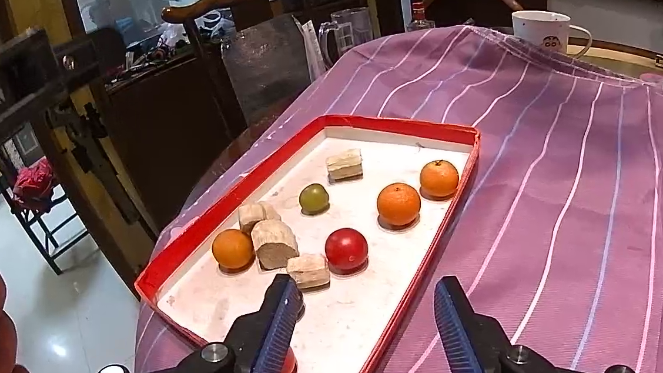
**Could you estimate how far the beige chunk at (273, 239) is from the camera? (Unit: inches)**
Around 10.5 in.

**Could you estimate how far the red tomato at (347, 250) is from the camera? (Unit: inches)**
Around 10.0 in.

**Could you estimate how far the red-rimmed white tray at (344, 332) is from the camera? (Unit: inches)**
Around 8.8 in.

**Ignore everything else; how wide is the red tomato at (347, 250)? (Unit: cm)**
Around 3.1 cm.

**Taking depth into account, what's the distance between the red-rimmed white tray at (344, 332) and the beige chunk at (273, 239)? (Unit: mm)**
Around 90 mm.

